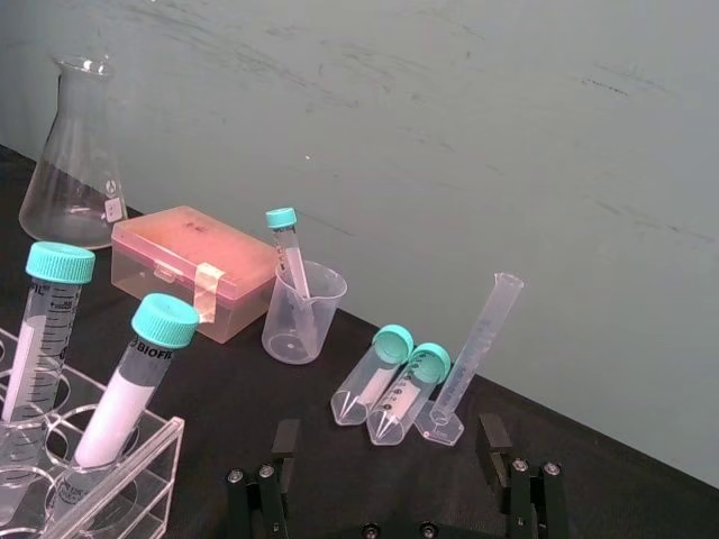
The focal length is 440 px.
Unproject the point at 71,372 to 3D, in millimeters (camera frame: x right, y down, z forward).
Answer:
(-126, 41, 189)

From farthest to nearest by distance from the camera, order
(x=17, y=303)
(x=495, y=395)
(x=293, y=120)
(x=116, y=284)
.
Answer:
(x=293, y=120) → (x=495, y=395) → (x=116, y=284) → (x=17, y=303)

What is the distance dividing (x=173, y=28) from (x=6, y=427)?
0.731 meters

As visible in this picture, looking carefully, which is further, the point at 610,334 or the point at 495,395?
the point at 610,334

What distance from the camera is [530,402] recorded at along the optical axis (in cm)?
41.0

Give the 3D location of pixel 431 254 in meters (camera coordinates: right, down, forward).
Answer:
(0.104, -0.034, 0.677)

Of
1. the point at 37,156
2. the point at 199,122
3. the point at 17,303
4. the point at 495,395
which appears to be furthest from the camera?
the point at 37,156

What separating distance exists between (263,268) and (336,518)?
19.7cm

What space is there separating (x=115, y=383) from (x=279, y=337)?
187 mm

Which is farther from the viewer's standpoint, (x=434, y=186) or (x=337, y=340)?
(x=434, y=186)

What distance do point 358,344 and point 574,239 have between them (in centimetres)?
36.5

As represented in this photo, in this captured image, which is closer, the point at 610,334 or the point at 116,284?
the point at 116,284

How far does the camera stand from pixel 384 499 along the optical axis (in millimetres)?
270

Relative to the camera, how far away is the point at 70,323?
7.14 inches

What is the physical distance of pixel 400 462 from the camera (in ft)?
0.983

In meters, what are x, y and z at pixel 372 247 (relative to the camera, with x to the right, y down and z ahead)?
(0.014, -0.047, 0.710)

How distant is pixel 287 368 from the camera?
0.346 m

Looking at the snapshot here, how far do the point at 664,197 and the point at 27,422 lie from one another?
2.114 feet

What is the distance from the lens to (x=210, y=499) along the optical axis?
0.777ft

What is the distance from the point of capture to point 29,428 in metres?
0.161

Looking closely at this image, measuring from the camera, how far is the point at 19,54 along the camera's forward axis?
0.830 metres

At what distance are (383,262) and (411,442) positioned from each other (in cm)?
41.8

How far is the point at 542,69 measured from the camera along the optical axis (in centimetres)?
54.5
